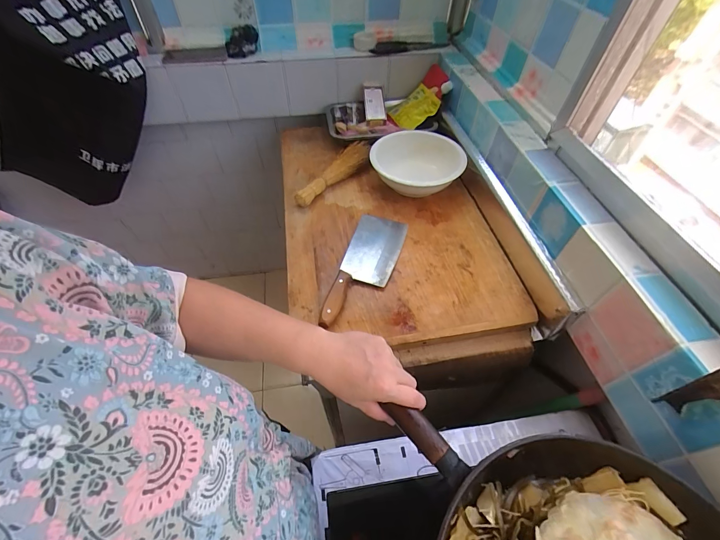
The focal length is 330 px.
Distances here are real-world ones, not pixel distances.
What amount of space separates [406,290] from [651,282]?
0.353 m

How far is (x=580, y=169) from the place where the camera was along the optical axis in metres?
0.559

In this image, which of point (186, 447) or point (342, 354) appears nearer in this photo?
point (186, 447)

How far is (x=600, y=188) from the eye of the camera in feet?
1.772

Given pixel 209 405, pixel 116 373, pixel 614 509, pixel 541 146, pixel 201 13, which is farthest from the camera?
pixel 201 13

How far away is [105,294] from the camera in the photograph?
0.263 meters

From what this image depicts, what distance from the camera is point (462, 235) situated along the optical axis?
2.285 feet

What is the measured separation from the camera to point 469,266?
0.650m

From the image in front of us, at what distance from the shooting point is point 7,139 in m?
0.820

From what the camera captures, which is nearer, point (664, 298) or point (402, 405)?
point (402, 405)

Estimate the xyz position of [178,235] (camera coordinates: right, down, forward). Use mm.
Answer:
(-725, -137, 1296)

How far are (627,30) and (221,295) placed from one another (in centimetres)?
66.3

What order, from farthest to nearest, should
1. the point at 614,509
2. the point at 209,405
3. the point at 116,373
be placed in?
the point at 614,509, the point at 209,405, the point at 116,373

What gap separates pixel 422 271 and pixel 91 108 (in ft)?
2.838

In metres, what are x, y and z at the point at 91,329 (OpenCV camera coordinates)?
(-0.192, 0.042, 0.232)

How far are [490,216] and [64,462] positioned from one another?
2.442ft

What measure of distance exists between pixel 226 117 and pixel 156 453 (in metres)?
0.904

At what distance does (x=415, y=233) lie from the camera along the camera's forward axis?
69.5 centimetres

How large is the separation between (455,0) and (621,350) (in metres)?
1.131

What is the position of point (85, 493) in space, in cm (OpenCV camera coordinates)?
(-14.9, 12.1, 17.6)

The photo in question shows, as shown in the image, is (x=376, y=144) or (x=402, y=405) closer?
(x=402, y=405)

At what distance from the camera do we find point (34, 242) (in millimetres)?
232

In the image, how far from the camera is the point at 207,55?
0.796 metres
